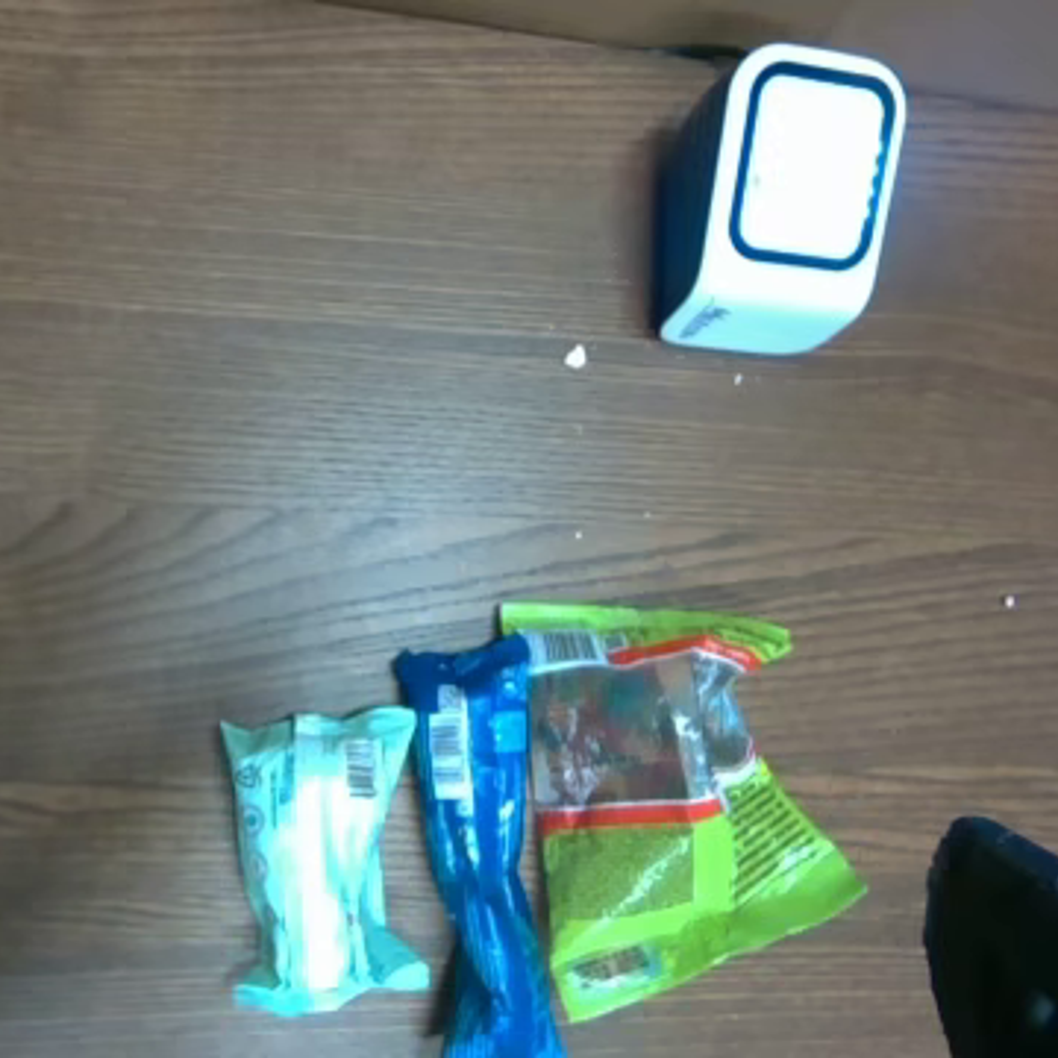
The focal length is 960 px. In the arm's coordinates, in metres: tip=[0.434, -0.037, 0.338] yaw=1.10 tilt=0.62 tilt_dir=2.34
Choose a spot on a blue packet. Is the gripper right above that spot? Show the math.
Blue packet: pixel (477, 853)
Spot straight below the gripper: (236, 698)
Offset right in the image ≈ 0.102 m
Offset up in the image ≈ -0.065 m
Image right, in the arm's axes = (cos(yaw), sin(yaw)) = (cos(1.10), sin(1.10)) = (0.454, 0.891)
Image up, in the arm's axes = (-sin(yaw), cos(yaw)) = (-0.891, 0.454)
Move = offset right × image right + offset up × image up = 0.102 × (0.454, 0.891) + (-0.065) × (-0.891, 0.454) = (0.104, 0.061) m
Goal = tip + move = (0.434, -0.037) + (0.104, 0.061) = (0.538, 0.024) m
Distance to move = √(0.104² + 0.061²) = 0.121 m
Lined up (within 0.02 m)? 0.121 ≥ 0.02, so no
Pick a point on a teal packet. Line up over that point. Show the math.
Teal packet: pixel (321, 880)
Spot straight below the gripper: (236, 698)
Offset right in the image ≈ 0.034 m
Offset up in the image ≈ -0.071 m
Image right, in the arm's axes = (cos(yaw), sin(yaw)) = (cos(1.10), sin(1.10)) = (0.454, 0.891)
Image up, in the arm's axes = (-sin(yaw), cos(yaw)) = (-0.891, 0.454)
Move = offset right × image right + offset up × image up = 0.034 × (0.454, 0.891) + (-0.071) × (-0.891, 0.454) = (0.079, -0.002) m
Goal = tip + move = (0.434, -0.037) + (0.079, -0.002) = (0.513, -0.039) m
Distance to move = √(0.079² + (-0.002)²) = 0.079 m
Lined up to begin with (within 0.02 m)? 0.079 ≥ 0.02, so no
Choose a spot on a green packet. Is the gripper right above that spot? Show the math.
Green packet: pixel (662, 824)
Spot straight below the gripper: (236, 698)
Offset right in the image ≈ 0.183 m
Offset up in the image ≈ -0.053 m
Image right, in the arm's axes = (cos(yaw), sin(yaw)) = (cos(1.10), sin(1.10)) = (0.454, 0.891)
Image up, in the arm's axes = (-sin(yaw), cos(yaw)) = (-0.891, 0.454)
Move = offset right × image right + offset up × image up = 0.183 × (0.454, 0.891) + (-0.053) × (-0.891, 0.454) = (0.130, 0.139) m
Goal = tip + move = (0.434, -0.037) + (0.130, 0.139) = (0.564, 0.102) m
Distance to move = √(0.130² + 0.139²) = 0.190 m
Lined up (within 0.02 m)? 0.190 ≥ 0.02, so no
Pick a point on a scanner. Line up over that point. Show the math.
Scanner: pixel (794, 192)
Spot straight below the gripper: (236, 698)
Offset right in the image ≈ 0.236 m
Offset up in the image ≈ 0.228 m
Image right, in the arm's axes = (cos(yaw), sin(yaw)) = (cos(1.10), sin(1.10)) = (0.454, 0.891)
Image up, in the arm's axes = (-sin(yaw), cos(yaw)) = (-0.891, 0.454)
Move = offset right × image right + offset up × image up = 0.236 × (0.454, 0.891) + 0.228 × (-0.891, 0.454) = (-0.096, 0.314) m
Goal = tip + move = (0.434, -0.037) + (-0.096, 0.314) = (0.338, 0.277) m
Distance to move = √((-0.096)² + 0.314²) = 0.328 m
Lined up to begin with (within 0.02 m)? 0.328 ≥ 0.02, so no
